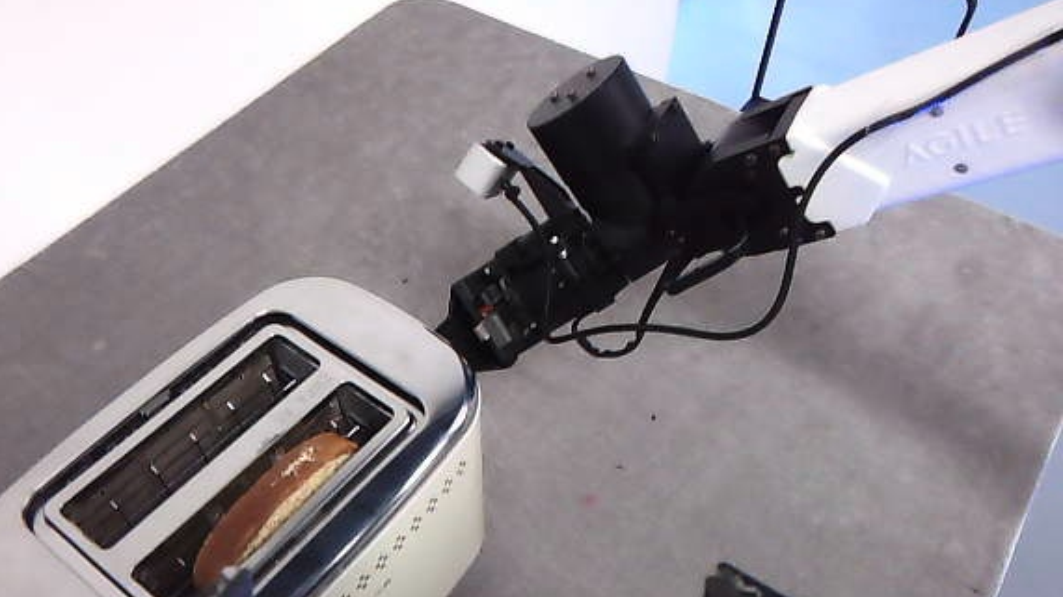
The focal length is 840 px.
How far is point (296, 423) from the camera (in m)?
0.425
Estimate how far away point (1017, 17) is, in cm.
38.9
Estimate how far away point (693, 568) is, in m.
0.568
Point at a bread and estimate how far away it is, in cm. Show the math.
Position in the image: (311, 462)
Edge pixels: (194, 577), (336, 435)
Size in pixels = √((336 - 194)² + (577 - 435)²) = 201 px
Actual size ≈ 9.5 cm
Distance = focal length · actual size / size in pixels = 840 · 9.5 / 201 = 39.7 cm
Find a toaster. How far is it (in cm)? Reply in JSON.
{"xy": [80, 555], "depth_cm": 38.6}
